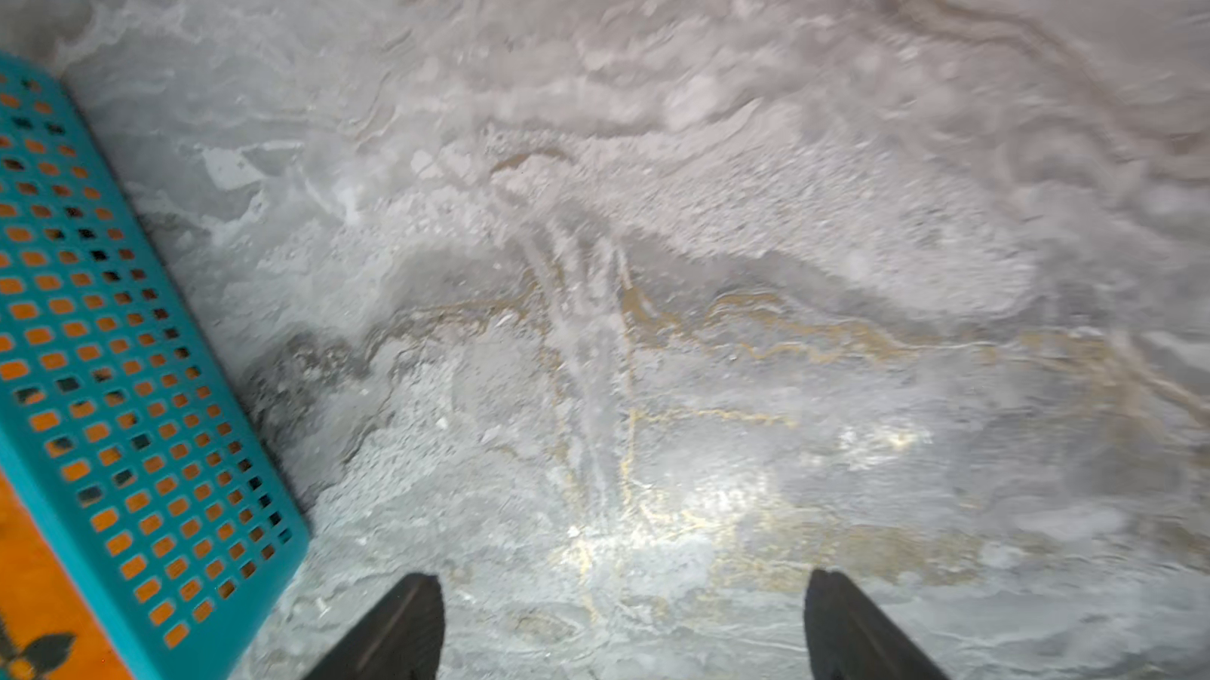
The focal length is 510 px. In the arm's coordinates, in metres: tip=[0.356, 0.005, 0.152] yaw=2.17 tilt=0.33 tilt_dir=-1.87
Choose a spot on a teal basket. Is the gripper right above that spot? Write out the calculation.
Teal basket: pixel (71, 352)
Where the gripper would land: (703, 365)
Gap right in the picture ≈ -0.264 m
Gap up in the picture ≈ 0.007 m
Picture right, in the arm's axes = (cos(yaw), sin(yaw)) = (cos(2.17), sin(2.17)) = (-0.564, 0.826)
Picture up, in the arm's axes = (-sin(yaw), cos(yaw)) = (-0.826, -0.564)
Move = gap right * picture right + gap up * picture up = -0.264 * (-0.564, 0.826) + 0.007 * (-0.826, -0.564) = (0.143, -0.222) m
Goal = tip + move = (0.356, 0.005) + (0.143, -0.222) = (0.499, -0.217) m
Length of the move = sqrt(0.143^2 + (-0.222)^2) = 0.264 m
Lined up (within 0.02 m)? 0.264 >= 0.02, so no
